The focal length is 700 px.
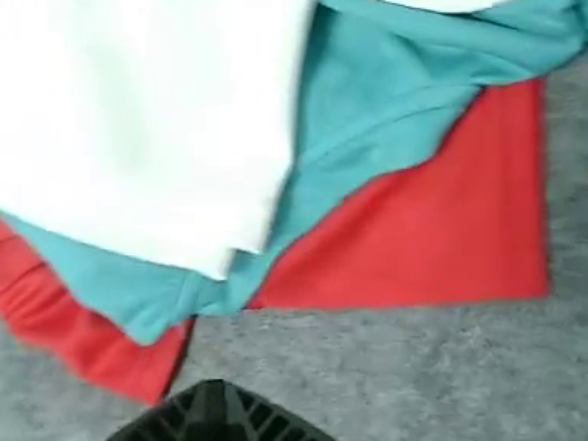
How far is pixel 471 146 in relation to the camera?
0.26 meters

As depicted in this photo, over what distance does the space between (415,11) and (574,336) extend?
12.5 cm

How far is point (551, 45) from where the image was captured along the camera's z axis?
0.24 metres

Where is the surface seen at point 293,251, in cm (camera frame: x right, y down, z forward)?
(0.0, 1.2, 26.5)

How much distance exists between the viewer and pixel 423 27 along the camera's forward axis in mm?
244

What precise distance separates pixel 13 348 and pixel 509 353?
211 millimetres

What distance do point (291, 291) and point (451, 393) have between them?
0.07m

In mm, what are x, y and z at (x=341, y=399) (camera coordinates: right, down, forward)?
(18, 70, 267)

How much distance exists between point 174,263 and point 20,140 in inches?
2.75

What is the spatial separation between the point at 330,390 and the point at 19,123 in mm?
152

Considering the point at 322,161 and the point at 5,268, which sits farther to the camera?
the point at 5,268

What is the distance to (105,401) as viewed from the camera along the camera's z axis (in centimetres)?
29.3

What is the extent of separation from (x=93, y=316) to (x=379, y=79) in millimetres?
147

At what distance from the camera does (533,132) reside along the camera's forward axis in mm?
253

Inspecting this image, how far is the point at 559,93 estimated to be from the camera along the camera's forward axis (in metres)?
0.26

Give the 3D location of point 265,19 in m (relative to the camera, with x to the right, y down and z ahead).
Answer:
(-0.010, -0.069, 0.247)

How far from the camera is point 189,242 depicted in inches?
9.73

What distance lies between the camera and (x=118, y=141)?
25.0cm

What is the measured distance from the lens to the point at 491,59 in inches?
9.70

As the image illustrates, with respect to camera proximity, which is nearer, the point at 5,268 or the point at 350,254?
the point at 350,254
